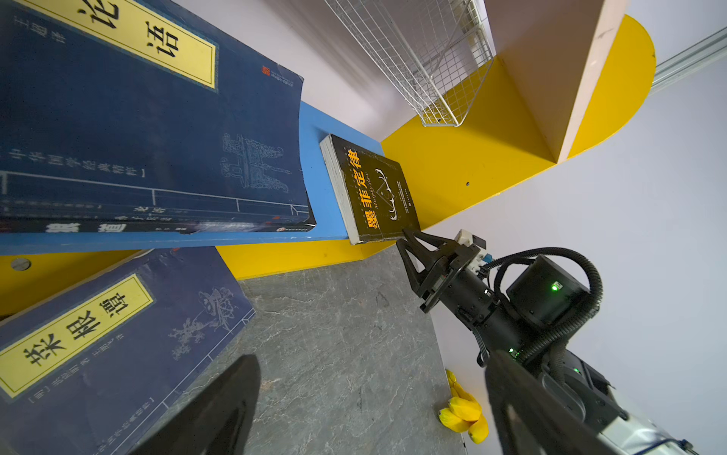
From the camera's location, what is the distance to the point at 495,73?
424mm

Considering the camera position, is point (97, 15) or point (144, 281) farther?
point (144, 281)

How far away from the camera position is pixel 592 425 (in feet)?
0.841

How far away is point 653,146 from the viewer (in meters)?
0.586

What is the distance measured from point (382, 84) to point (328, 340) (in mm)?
469

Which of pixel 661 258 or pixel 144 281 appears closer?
pixel 144 281

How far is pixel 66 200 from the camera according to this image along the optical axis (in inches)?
4.61

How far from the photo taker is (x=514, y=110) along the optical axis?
0.410m

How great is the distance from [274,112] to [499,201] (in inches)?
27.92

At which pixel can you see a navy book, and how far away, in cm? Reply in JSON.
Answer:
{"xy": [118, 334], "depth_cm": 22.1}

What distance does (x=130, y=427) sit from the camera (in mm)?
217

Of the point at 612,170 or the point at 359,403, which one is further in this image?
the point at 612,170

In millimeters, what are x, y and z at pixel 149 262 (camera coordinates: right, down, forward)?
(-211, 35, 247)

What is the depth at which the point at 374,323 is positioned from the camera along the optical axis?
0.530 metres

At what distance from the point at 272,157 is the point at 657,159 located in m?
0.828

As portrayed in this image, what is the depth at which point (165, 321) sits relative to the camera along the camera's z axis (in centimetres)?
25.2

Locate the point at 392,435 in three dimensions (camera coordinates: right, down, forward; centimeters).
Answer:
(4.2, 34.7, 44.8)

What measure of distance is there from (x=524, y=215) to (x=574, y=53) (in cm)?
63.9
